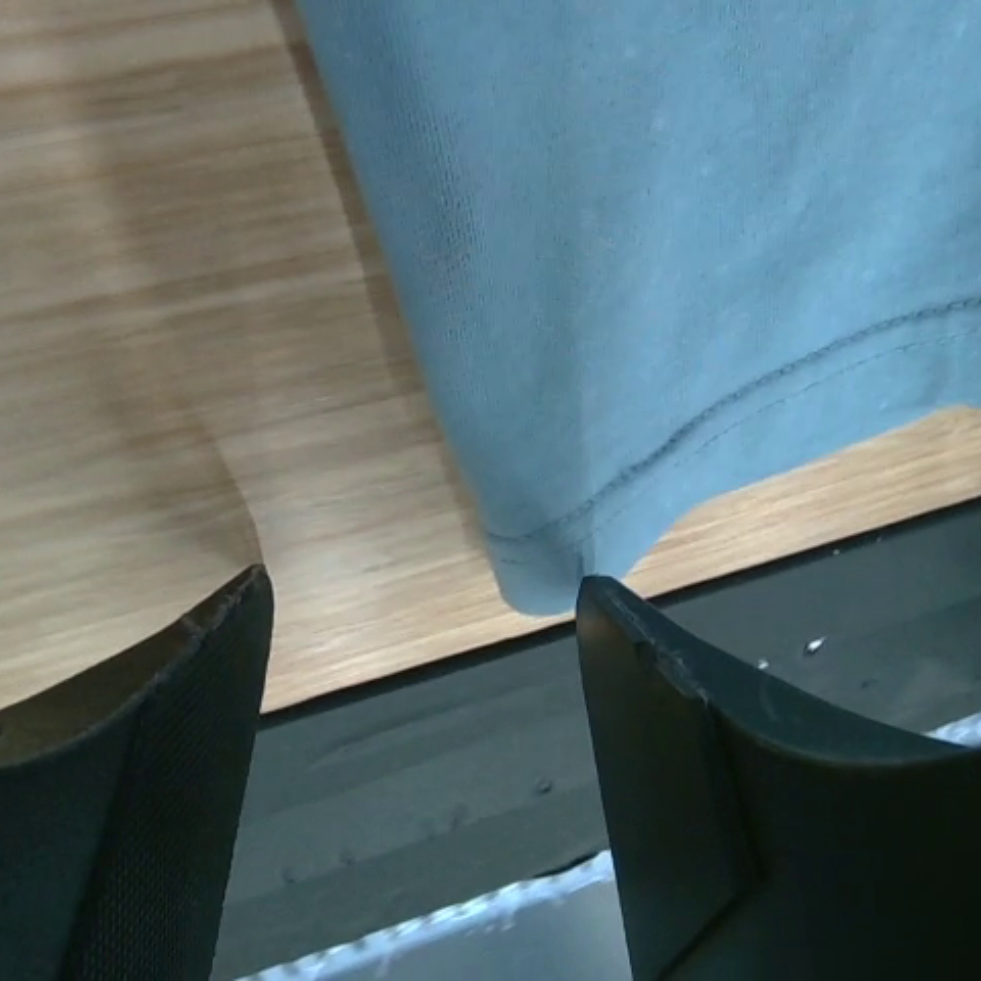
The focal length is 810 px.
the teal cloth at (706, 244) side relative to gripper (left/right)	Right.
